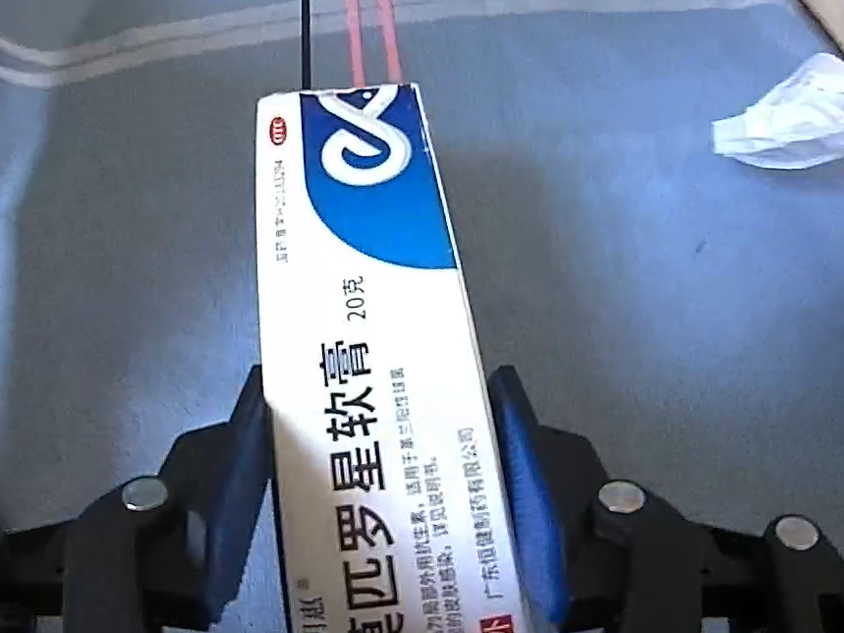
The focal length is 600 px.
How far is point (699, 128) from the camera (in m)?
0.203
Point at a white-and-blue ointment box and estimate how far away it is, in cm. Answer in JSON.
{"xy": [402, 582], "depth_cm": 8.7}
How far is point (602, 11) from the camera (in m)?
0.236
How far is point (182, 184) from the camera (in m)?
0.199
